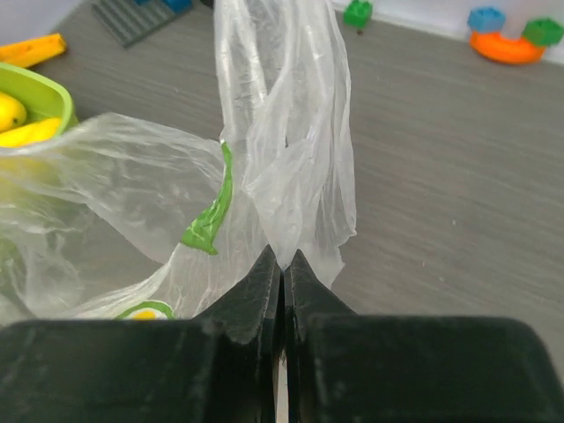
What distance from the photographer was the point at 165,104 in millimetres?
522

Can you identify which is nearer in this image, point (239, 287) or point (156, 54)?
point (239, 287)

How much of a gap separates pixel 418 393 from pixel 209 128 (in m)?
0.490

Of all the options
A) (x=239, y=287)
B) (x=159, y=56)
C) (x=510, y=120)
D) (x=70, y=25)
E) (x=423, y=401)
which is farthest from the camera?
(x=70, y=25)

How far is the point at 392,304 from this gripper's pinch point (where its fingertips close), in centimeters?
25.0

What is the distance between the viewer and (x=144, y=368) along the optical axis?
0.032 m

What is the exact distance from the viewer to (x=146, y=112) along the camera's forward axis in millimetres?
519

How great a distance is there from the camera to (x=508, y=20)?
0.482 m

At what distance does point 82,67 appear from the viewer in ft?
1.902

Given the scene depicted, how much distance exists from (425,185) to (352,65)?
204 mm

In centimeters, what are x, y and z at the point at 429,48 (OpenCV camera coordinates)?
(19.9, -21.9, 50.8)

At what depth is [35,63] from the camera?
1.892ft

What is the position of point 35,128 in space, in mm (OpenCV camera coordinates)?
(-309, -104, 480)

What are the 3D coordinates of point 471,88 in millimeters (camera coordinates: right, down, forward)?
(237, -154, 469)

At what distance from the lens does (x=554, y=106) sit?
442 mm

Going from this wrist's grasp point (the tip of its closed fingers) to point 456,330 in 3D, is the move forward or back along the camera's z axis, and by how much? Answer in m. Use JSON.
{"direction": "back", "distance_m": 0.116}

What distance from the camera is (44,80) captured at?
455mm

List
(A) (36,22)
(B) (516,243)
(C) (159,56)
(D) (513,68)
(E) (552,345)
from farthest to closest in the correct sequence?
(A) (36,22), (C) (159,56), (D) (513,68), (B) (516,243), (E) (552,345)

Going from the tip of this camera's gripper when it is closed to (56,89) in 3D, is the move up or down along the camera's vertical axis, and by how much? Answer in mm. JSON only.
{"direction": "up", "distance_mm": 159}

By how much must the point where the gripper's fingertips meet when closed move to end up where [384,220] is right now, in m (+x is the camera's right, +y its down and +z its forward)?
(0.109, -0.007, 0.254)

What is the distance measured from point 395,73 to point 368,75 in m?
0.034

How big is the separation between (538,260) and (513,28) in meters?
0.313

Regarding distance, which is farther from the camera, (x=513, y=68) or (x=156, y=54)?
(x=156, y=54)

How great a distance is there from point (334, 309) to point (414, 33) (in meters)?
0.544

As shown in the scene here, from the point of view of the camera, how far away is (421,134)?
44.8 cm

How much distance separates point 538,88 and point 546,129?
62 mm

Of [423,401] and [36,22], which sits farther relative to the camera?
[36,22]
